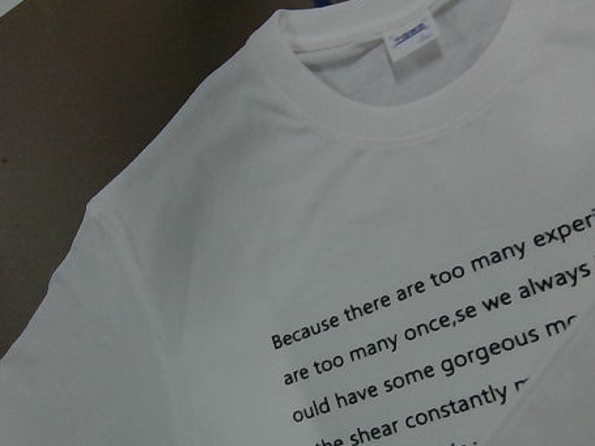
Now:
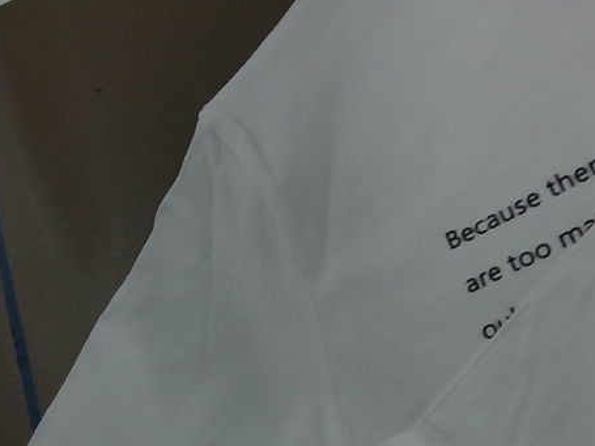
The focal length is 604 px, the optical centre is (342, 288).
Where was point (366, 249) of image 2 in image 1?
[214, 338]
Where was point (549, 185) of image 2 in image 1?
[346, 312]
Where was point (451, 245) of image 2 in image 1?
[275, 346]
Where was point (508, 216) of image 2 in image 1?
[316, 330]
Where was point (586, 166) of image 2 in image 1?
[371, 302]
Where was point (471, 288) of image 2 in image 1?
[287, 381]
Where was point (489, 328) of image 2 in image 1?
[298, 414]
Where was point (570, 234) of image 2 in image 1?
[357, 352]
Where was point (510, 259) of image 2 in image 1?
[315, 364]
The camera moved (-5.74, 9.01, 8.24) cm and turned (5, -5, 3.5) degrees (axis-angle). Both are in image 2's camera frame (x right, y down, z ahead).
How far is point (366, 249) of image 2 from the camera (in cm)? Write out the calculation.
Match in image 1: (214, 338)
Lens distortion: small
Corrected for the turn = (214, 338) rotated by (-5, 5, -3.5) degrees = (272, 397)
Disparity in y = 397 - 249 = 148 px
Pixels from centre = 397 - 288 = 109 px
Depth = (focal length × move down - pixels from centre × move ahead) / disparity = (604 × 9.01 - 109 × 8.24) / 148 = (5442.04 - 898.16) / 148 = 4543.88 / 148 = 30.7 cm
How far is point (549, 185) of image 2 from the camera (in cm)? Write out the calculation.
Match in image 1: (346, 312)
Lens distortion: small
Corrected for the turn = (346, 312) rotated by (-5, 5, -3.5) degrees = (402, 363)
Disparity in y = 363 - 185 = 178 px
Pixels from centre = 363 - 288 = 75 px
Depth = (focal length × move down - pixels from centre × move ahead) / disparity = (604 × 9.01 - 75 × 8.24) / 178 = (5442.04 - 618) / 178 = 4824.04 / 178 = 27.1 cm
